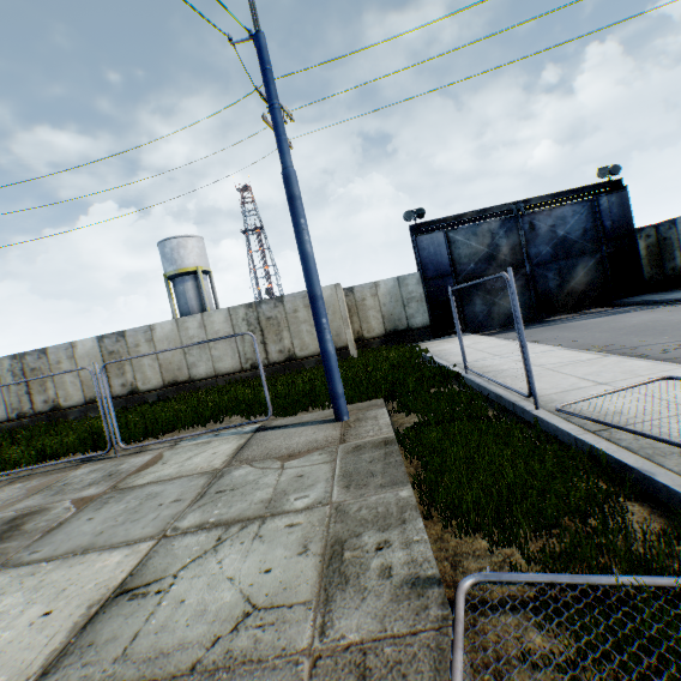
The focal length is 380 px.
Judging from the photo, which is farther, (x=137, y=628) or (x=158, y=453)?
(x=158, y=453)

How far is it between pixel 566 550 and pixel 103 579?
4182 mm

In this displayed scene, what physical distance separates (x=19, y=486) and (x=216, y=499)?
19.7 feet

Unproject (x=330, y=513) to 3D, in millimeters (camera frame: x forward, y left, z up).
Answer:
(4102, 103, -1830)

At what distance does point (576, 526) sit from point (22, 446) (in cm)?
1519

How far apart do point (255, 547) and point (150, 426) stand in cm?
858

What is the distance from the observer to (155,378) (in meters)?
17.5

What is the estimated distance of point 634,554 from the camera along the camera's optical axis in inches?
104

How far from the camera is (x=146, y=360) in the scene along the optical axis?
17481mm

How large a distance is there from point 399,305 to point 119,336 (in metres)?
13.5

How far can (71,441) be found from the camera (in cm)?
1215

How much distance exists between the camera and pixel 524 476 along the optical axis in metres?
3.95

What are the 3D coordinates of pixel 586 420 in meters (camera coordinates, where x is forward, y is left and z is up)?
(5.03, -3.26, -1.05)

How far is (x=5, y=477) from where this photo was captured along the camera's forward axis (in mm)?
9357

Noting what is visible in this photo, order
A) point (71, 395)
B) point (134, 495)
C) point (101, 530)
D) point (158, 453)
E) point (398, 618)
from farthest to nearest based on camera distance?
point (71, 395) > point (158, 453) > point (134, 495) > point (101, 530) > point (398, 618)

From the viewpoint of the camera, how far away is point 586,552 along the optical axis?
9.16 ft

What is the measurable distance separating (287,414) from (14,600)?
649 cm

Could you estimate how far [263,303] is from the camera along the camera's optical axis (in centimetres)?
1709

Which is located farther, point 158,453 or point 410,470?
point 158,453

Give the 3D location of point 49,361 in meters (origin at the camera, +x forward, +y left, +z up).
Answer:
(17.67, 13.18, -0.93)

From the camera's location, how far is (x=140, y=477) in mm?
6914

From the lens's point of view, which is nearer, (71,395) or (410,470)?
(410,470)

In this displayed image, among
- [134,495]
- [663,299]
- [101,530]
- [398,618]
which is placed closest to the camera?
[398,618]
